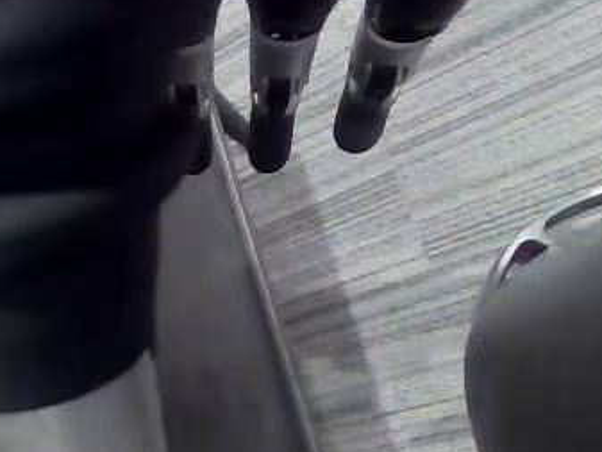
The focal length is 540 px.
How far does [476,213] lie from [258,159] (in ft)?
1.502

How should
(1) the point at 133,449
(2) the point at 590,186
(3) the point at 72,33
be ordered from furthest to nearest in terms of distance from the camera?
1. (2) the point at 590,186
2. (1) the point at 133,449
3. (3) the point at 72,33

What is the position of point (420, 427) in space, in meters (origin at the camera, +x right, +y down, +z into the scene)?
(0.124, 0.213, 0.588)

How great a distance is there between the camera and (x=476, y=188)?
611mm

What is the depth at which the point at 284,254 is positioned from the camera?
2.187 feet

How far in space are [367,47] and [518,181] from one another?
501 mm

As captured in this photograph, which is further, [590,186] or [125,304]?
[590,186]

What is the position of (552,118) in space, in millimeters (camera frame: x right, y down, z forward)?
(234, -99, 601)

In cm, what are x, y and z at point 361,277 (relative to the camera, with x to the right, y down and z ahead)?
(6.5, 5.9, 63.4)

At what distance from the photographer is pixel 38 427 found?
0.054m

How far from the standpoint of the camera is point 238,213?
1.896ft

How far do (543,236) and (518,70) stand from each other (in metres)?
0.168

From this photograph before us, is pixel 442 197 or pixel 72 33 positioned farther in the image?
pixel 442 197

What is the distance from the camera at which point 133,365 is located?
2.46 inches

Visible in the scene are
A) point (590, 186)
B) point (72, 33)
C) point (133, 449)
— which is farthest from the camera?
point (590, 186)

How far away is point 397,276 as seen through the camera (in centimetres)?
62.2

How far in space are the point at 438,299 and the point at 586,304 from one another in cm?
42.5

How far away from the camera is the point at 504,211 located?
600 millimetres

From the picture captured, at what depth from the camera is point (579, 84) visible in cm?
59.9

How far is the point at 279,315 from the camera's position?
657 millimetres

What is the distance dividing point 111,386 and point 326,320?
0.587 m

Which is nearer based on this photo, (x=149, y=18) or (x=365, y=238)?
(x=149, y=18)
